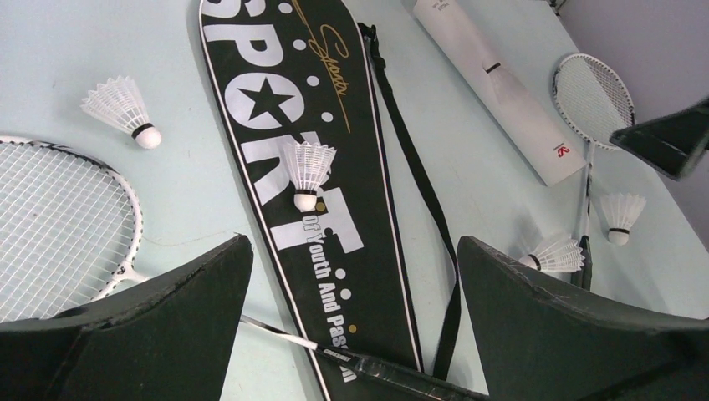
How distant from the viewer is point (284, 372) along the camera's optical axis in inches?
14.60

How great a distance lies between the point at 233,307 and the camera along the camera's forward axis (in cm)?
12.9

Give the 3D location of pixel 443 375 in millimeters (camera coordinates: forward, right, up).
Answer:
(416, 100, -203)

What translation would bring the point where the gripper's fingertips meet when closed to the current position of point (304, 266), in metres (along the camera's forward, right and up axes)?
(0.262, -0.058, -0.057)

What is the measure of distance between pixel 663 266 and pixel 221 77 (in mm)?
748

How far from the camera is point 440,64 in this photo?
24.64 inches

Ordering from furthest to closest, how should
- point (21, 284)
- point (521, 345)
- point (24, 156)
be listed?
point (24, 156) → point (21, 284) → point (521, 345)

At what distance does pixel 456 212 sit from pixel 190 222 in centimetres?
34.7

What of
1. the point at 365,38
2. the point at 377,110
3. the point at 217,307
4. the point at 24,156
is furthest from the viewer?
the point at 365,38

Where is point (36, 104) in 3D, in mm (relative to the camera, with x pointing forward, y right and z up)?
(406, -366, 110)

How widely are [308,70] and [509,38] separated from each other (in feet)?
1.469

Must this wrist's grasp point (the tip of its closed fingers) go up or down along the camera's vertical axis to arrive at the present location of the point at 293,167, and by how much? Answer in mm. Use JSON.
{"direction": "up", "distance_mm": 57}

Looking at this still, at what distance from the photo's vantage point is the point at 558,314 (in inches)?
2.96

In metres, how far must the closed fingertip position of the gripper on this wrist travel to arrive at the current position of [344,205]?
0.306

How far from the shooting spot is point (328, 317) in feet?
1.302

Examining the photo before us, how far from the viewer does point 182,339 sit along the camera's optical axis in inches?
3.61

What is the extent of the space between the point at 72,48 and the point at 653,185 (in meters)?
0.949

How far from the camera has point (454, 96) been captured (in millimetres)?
604

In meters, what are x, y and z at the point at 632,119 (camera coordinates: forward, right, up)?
(0.725, 0.561, 0.168)

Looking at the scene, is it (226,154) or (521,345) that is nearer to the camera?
(521,345)

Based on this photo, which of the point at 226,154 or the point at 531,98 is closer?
the point at 226,154

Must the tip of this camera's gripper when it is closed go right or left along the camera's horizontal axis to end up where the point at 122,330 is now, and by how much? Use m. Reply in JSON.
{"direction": "left", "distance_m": 0.042}

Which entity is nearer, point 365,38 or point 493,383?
point 493,383

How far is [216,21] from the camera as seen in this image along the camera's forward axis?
502 mm

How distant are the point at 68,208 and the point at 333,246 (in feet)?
0.929

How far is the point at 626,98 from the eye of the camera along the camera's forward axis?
2.440ft

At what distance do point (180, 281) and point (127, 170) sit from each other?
383 millimetres
